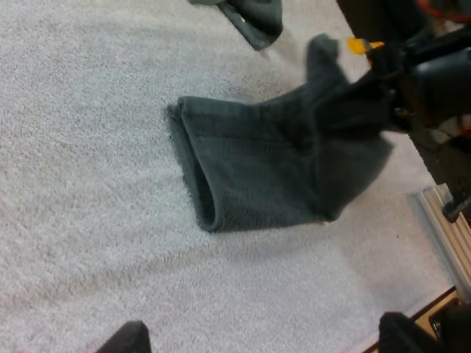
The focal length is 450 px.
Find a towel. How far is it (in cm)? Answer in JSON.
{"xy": [260, 165], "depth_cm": 42.4}
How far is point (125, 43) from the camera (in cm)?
38.0
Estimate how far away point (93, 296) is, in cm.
29.4
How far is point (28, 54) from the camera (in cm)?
32.6
